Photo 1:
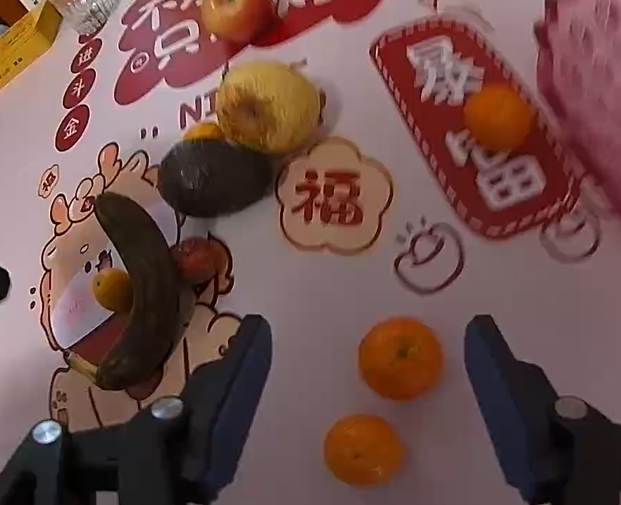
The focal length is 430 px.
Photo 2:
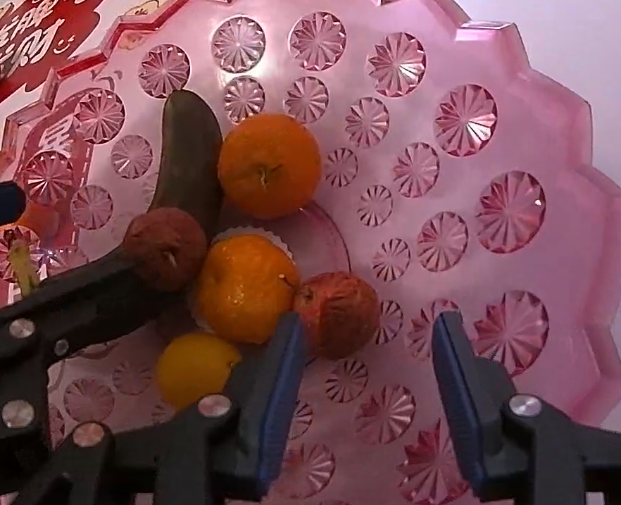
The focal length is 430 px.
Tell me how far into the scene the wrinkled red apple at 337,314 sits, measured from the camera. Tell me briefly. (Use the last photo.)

Around 145 millimeters.

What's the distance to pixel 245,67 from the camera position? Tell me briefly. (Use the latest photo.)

202 millimeters, roughly.

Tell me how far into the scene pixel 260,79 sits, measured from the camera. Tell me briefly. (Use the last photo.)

About 202 millimeters.

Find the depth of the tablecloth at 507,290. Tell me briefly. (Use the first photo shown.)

Depth: 232 millimeters.

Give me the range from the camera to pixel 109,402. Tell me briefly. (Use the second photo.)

Roughly 162 millimeters from the viewpoint.

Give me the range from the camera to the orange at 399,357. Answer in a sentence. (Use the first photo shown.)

That's 205 millimeters.

